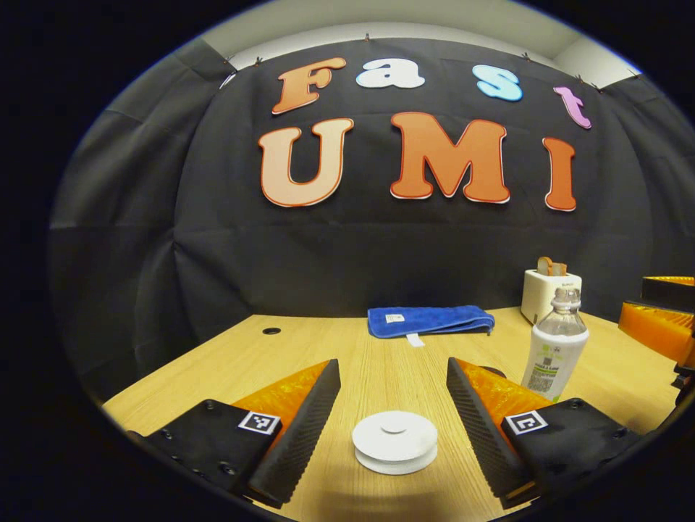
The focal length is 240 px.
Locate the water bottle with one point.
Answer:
(557,344)

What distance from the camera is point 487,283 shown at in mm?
618

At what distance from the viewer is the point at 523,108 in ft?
1.49

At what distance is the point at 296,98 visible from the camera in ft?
2.15

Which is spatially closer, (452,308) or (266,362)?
(266,362)

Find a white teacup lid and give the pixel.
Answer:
(394, 441)

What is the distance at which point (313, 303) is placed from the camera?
0.79 metres

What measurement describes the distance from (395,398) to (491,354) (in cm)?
24.8

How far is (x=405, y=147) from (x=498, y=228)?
0.40 meters

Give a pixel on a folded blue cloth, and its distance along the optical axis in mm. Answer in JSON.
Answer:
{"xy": [431, 319], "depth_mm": 616}

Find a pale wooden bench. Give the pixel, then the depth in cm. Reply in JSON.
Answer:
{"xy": [377, 362], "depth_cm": 45.9}

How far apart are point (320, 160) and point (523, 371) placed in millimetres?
831

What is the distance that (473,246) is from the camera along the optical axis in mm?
609

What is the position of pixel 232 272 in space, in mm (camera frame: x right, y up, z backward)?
(-432, -48, -792)

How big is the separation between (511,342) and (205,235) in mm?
1015

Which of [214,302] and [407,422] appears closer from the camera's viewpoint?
[407,422]

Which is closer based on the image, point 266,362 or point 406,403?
point 406,403

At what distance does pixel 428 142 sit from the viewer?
59.6 centimetres

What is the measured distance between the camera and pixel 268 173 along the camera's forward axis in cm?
71.1

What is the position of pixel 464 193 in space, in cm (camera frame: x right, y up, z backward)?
(33.5, 22.8, -59.0)

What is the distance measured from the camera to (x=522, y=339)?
0.42 metres
